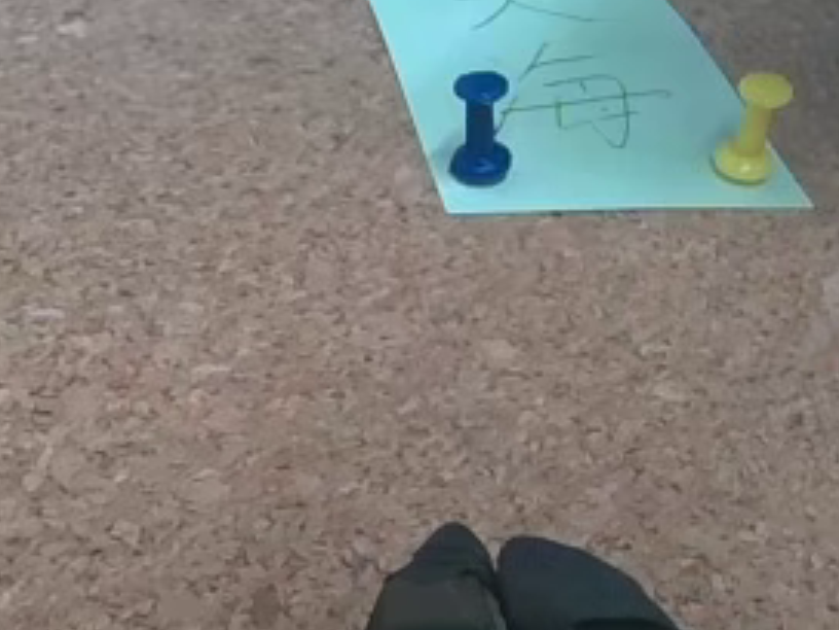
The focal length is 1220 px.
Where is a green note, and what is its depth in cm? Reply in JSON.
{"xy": [618, 112], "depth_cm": 17.5}
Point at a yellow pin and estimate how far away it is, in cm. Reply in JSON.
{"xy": [741, 159], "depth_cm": 16.5}
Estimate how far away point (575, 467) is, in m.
0.12
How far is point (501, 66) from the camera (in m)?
0.18
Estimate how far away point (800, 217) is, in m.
0.16
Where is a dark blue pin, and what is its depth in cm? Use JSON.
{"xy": [479, 162], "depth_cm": 15.7}
